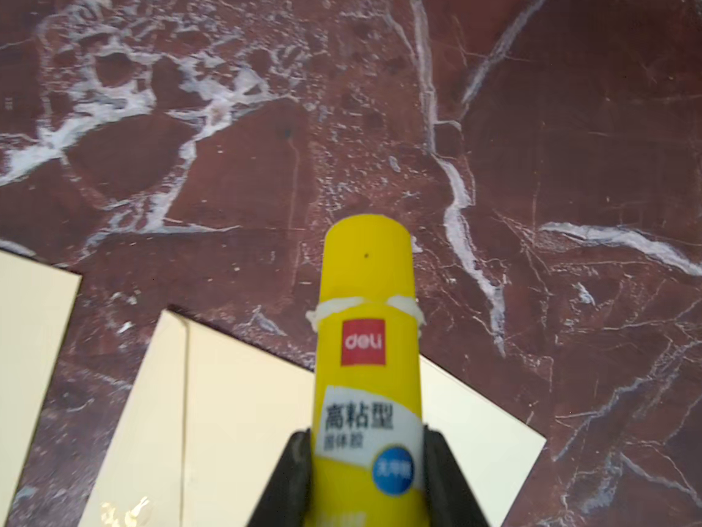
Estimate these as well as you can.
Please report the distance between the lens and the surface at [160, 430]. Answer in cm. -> Around 25.3cm.
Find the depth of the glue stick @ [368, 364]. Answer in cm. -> Somewhere near 9.1cm.
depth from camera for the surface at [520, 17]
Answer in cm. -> Somewhere near 23.8cm.
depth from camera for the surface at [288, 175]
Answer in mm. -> Around 246mm.
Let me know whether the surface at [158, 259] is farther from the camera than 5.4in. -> Yes.
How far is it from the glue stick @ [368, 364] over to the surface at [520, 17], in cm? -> They're about 24.2cm apart.
